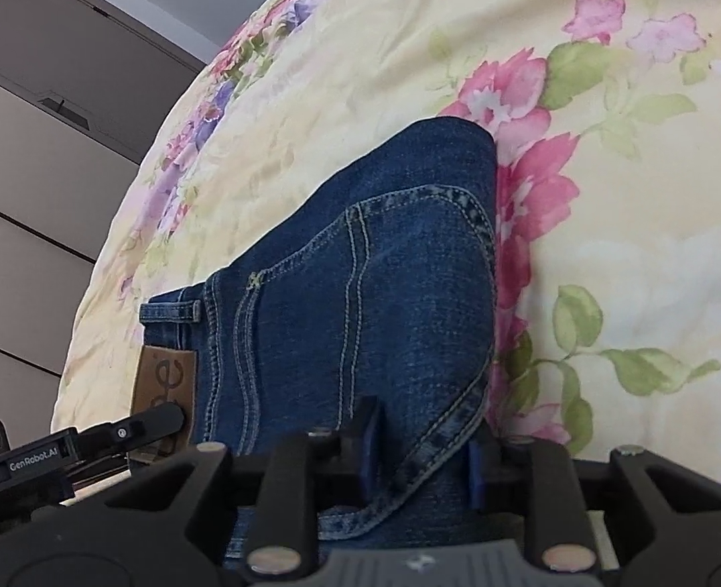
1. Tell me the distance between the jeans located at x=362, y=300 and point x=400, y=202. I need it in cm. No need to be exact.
4 cm
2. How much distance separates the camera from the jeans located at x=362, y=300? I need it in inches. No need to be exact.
7 in
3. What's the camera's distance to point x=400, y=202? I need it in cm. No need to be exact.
18 cm
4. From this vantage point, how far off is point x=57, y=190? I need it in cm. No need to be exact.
155 cm
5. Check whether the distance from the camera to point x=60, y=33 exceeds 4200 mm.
nope
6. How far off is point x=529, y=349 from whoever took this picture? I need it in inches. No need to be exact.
6 in
